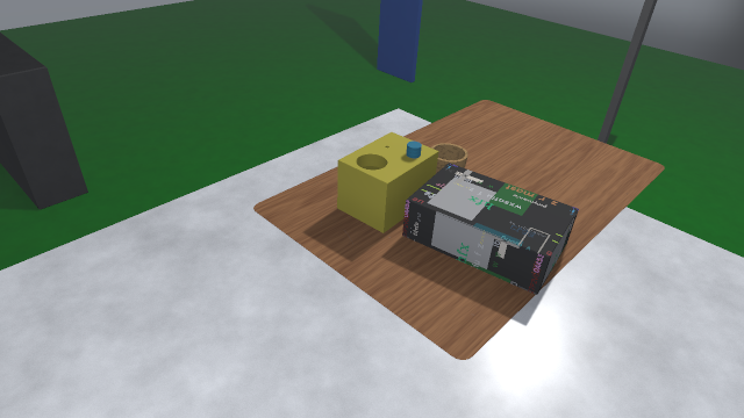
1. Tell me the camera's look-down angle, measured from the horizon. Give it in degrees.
35
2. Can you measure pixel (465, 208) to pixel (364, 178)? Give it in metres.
0.115
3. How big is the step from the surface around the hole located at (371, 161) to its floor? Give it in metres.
0.016
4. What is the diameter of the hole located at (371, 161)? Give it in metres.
0.036
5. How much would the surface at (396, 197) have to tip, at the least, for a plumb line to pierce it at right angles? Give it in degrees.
90
